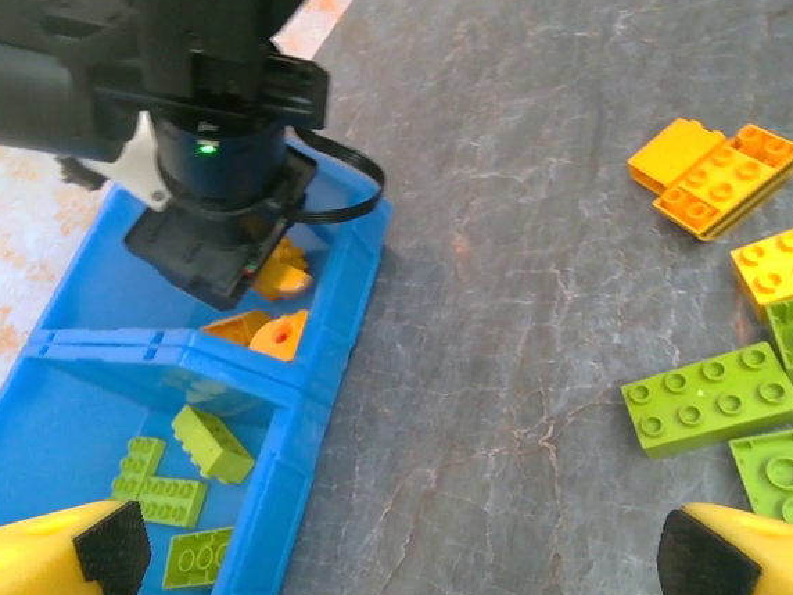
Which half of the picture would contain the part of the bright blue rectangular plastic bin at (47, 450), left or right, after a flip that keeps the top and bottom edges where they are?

Right

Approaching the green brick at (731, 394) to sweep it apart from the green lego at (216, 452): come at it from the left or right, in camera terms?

Left

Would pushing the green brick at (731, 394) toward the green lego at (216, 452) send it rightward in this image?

No

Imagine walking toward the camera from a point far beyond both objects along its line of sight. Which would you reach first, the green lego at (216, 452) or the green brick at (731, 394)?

The green lego

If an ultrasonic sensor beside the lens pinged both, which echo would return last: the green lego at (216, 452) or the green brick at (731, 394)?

The green lego

